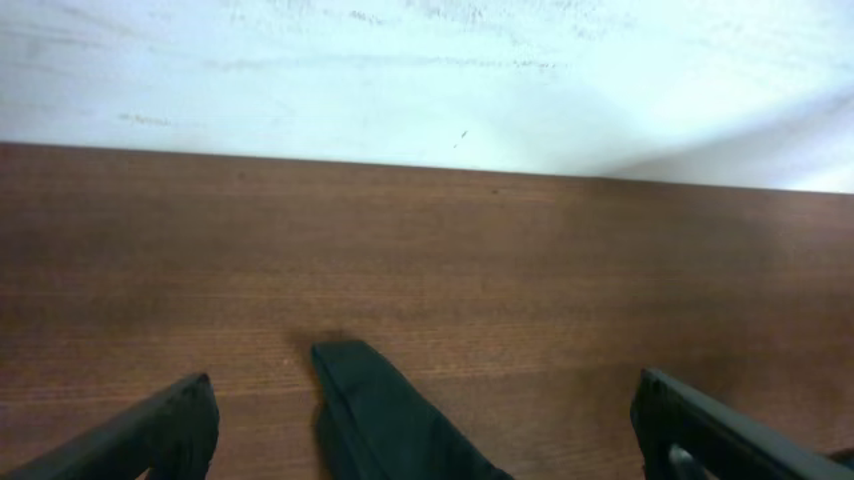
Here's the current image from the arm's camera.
- What left-right shift would put the TCP in line with the dark fabric @ <390, 439> (centimeters)? No need to be exact.
- About 2 centimeters to the left, I think.
- For alignment with the dark fabric @ <390, 439>, how much vertical motion in the tool frame does the gripper need (centimeters)? No need to be exact.
- Shift 11 centimeters down to line up.
- Moving forward 4 centimeters along where it's aimed, does the hand stay short of the dark fabric @ <390, 439>? (Y/N)
- Y
